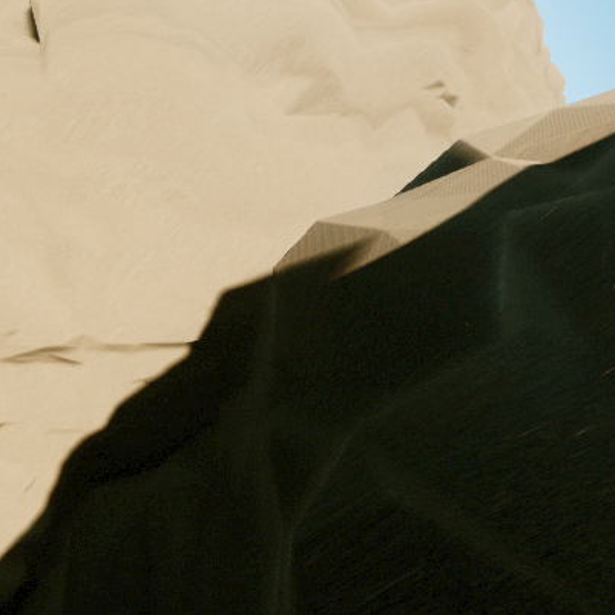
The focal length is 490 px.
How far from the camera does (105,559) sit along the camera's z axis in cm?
592

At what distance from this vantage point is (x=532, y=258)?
1.91 meters

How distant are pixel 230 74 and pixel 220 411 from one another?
523 cm

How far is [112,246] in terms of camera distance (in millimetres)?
7182

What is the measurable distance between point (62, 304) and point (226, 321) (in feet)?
7.02

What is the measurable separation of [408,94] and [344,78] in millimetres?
1080

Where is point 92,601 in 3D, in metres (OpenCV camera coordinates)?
(-2.29, 3.17, 5.21)

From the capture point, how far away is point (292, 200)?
777 centimetres

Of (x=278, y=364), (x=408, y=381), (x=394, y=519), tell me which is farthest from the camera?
(x=278, y=364)

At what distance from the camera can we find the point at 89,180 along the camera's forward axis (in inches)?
280

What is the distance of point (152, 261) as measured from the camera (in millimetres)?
7321

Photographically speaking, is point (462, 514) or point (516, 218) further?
point (516, 218)

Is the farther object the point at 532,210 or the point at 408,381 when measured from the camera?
the point at 408,381

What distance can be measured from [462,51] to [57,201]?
7.05 meters

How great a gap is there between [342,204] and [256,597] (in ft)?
19.2

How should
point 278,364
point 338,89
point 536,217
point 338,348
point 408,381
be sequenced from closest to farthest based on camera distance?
point 536,217 → point 408,381 → point 338,348 → point 278,364 → point 338,89

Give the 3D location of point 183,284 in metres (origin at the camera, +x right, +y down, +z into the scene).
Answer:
(-1.75, -0.28, 7.49)

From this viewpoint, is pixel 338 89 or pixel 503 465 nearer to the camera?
pixel 503 465

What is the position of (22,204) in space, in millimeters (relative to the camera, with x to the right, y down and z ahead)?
(-3525, -1223, 6888)

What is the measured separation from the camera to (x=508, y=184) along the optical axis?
10.6 ft

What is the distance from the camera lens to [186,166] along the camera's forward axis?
7232mm

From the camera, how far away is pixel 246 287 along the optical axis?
7748mm

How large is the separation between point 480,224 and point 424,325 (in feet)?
2.29
